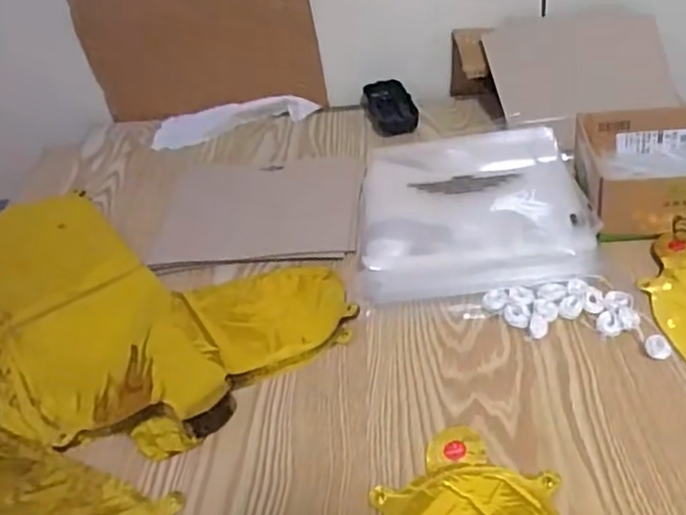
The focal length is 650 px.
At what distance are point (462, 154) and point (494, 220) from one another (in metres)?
0.131

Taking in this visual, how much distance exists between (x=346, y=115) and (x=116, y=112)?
1.048 feet

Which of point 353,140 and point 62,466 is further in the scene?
point 353,140

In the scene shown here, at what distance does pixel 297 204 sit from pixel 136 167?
9.27 inches

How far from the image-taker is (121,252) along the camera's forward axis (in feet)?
2.270

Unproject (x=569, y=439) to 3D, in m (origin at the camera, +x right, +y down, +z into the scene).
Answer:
(0.157, 0.126, 0.434)

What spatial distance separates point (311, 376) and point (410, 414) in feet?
0.290

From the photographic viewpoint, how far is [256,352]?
0.539 metres

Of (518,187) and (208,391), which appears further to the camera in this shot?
(518,187)

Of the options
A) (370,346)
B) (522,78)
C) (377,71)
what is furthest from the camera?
(377,71)

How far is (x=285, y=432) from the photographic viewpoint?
48.8 centimetres

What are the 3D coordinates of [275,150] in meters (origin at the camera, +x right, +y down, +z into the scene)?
(-0.078, -0.131, 0.803)

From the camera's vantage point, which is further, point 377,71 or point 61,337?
point 377,71

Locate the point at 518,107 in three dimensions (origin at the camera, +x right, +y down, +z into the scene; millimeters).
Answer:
(210, -179, 742)

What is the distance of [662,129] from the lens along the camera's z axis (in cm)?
62.5

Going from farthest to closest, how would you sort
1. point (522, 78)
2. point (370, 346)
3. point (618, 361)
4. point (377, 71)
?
point (377, 71)
point (522, 78)
point (370, 346)
point (618, 361)

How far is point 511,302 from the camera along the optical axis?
53.1 centimetres

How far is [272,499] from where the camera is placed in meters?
0.450

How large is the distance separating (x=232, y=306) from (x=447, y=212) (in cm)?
22.3

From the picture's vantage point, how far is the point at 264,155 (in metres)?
0.798

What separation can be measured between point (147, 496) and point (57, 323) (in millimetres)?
224

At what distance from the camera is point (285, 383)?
0.521 metres

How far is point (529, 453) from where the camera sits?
0.432 metres
